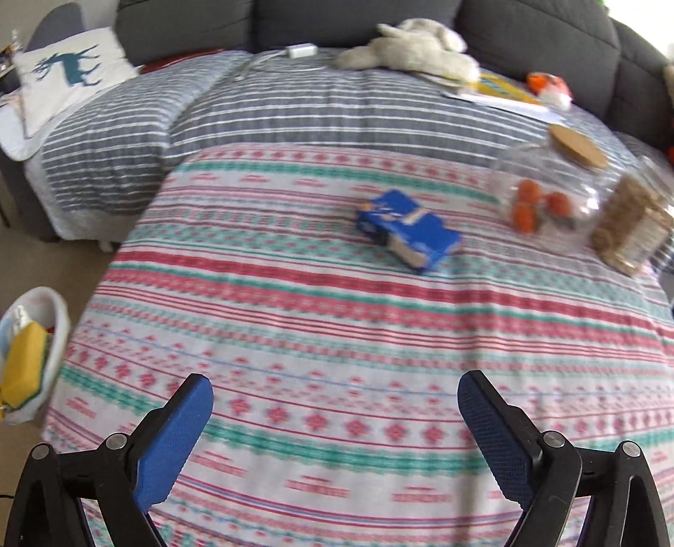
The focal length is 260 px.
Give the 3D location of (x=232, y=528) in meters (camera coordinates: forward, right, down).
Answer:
(0.143, -0.071, 0.167)

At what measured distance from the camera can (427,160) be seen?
38.0 centimetres

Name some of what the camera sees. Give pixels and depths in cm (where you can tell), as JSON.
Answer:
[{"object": "blue wrapper box", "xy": [407, 232], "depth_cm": 27.6}, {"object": "cork lid", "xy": [579, 145], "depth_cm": 23.3}, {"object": "deer pillow", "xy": [68, 72]}, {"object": "plush toy", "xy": [417, 49], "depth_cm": 45.6}, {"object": "clear jar", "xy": [548, 198]}]

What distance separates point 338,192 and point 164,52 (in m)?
0.886

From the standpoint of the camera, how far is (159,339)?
22.6 cm

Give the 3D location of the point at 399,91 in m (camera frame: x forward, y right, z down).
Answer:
(0.413, 0.101, -0.311)

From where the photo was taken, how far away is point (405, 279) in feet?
0.895

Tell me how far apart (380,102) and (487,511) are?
505 millimetres

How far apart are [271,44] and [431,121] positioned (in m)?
0.630

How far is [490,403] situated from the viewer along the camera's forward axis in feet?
0.277

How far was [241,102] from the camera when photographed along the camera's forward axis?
413 mm

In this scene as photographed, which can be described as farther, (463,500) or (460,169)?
(460,169)

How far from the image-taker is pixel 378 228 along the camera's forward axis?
286 millimetres

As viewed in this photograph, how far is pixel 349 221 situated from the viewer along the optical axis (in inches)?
12.45

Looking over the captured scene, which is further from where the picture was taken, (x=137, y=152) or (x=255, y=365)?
(x=137, y=152)

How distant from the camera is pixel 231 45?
26.28 inches

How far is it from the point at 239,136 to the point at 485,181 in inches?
14.68
